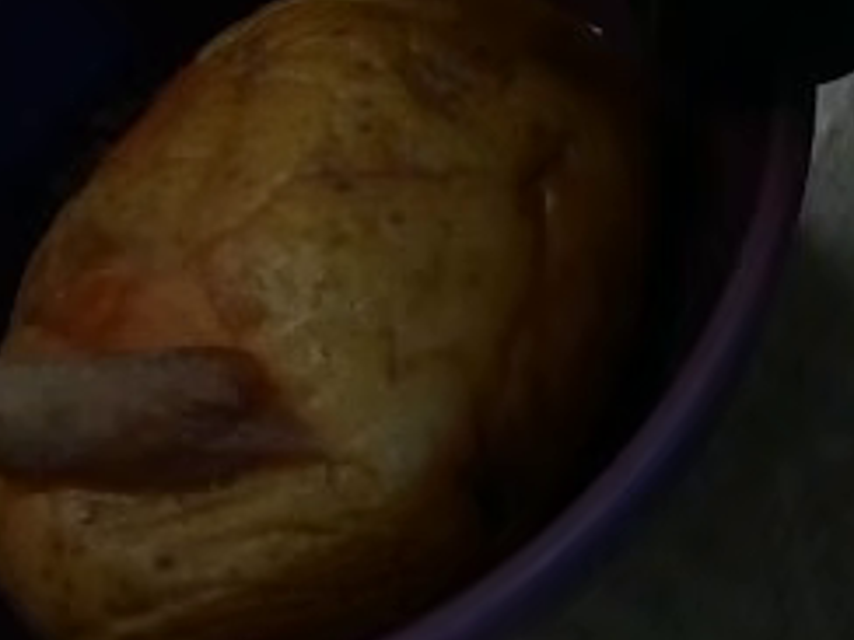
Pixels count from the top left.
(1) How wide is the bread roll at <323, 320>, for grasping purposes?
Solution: The physical width of the bread roll at <323, 320> comes out to 4.8 centimeters.
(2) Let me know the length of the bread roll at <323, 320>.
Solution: Judging from the image, the bread roll at <323, 320> is about 7.0 centimeters long.
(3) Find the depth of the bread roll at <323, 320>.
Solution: The bread roll at <323, 320> appears at a camera distance of 10.9 centimeters.
